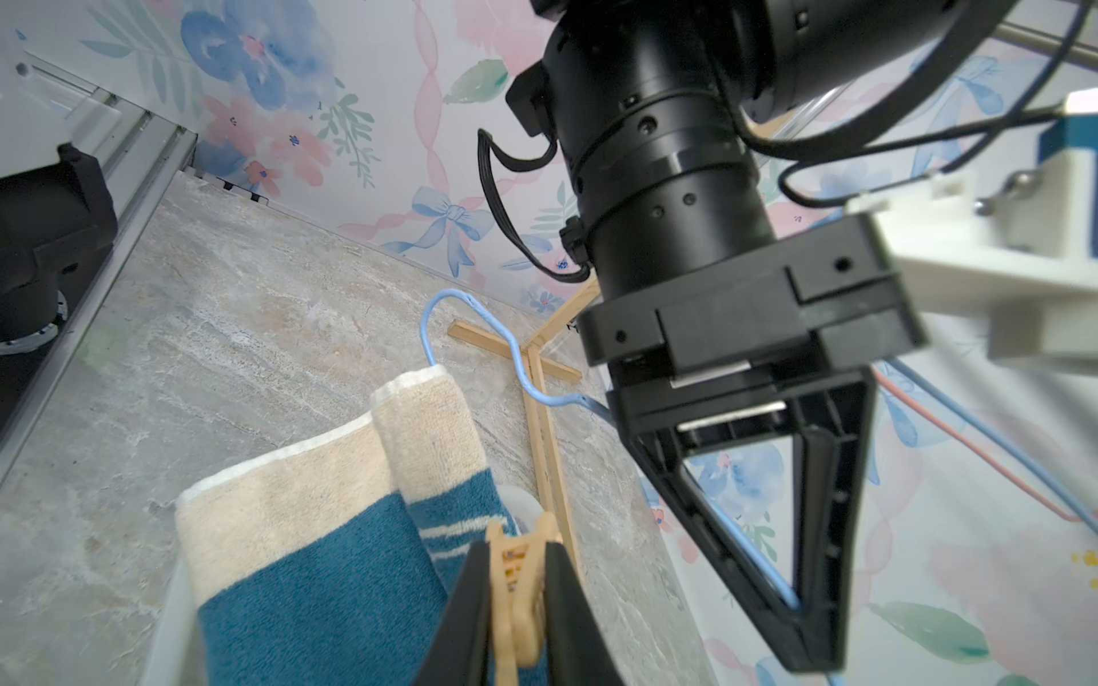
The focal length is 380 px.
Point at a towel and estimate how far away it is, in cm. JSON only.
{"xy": [326, 537], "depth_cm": 19.4}
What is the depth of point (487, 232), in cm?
68.5
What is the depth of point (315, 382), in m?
0.399
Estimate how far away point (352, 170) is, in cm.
55.6
